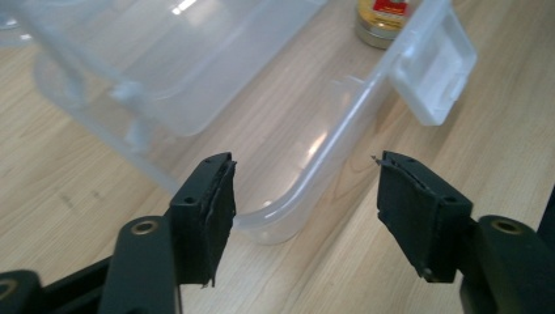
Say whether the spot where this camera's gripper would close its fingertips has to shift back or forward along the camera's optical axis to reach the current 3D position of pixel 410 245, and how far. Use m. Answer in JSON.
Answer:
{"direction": "back", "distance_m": 0.030}

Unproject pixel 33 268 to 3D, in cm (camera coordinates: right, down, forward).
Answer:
(-19.1, 8.8, 22.1)

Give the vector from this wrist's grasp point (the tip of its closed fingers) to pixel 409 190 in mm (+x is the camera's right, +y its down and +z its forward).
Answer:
(28, 3, -29)

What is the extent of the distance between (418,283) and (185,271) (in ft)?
0.574

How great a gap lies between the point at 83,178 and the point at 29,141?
0.081 metres

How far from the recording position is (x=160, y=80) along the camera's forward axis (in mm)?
291

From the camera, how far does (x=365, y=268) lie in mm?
196

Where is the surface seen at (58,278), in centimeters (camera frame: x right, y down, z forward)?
(-16.8, 9.4, 21.6)

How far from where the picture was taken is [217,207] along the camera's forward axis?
82 mm

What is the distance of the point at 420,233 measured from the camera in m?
0.077

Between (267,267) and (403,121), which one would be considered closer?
(267,267)

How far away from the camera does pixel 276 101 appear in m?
0.264

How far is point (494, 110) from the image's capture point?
23.8 cm

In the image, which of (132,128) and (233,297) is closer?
(233,297)

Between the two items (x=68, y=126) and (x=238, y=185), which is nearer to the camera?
(x=238, y=185)

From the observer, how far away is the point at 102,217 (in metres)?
0.234

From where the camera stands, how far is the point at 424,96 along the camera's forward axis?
0.174 metres

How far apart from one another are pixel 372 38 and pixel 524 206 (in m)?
0.185

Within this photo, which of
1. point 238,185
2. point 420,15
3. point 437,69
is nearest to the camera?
point 420,15

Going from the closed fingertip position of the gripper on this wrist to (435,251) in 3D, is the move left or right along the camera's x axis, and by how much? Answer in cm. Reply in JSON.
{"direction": "right", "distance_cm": 3.0}

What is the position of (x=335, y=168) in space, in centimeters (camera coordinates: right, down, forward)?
(4.8, 0.9, 23.0)

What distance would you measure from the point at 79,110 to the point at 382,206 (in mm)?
309

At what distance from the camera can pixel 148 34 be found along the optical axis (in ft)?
1.059

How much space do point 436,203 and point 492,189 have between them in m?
0.186

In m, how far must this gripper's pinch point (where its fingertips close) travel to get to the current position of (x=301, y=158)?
0.125

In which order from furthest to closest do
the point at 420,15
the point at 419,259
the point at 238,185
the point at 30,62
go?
the point at 30,62
the point at 238,185
the point at 420,15
the point at 419,259

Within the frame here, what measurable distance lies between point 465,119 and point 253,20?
23.4cm
